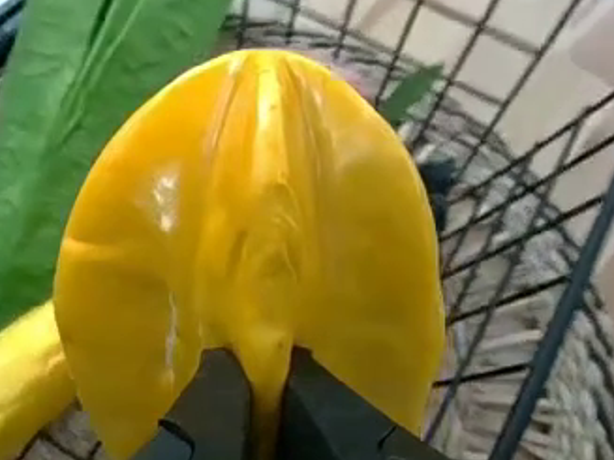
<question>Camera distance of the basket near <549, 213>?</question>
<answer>33 centimetres</answer>
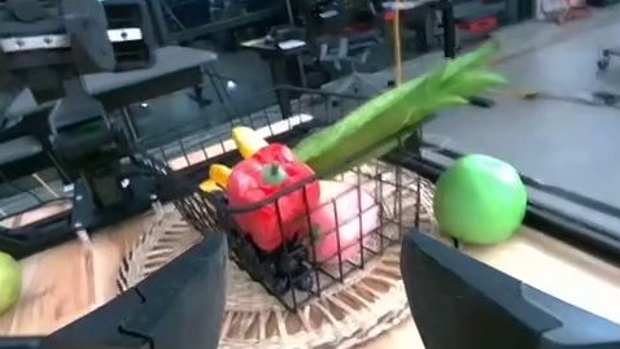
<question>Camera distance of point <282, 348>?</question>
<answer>32 centimetres</answer>
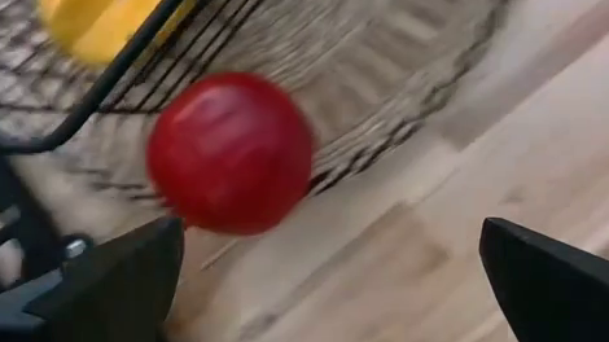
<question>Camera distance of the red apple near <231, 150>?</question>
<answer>18 centimetres</answer>
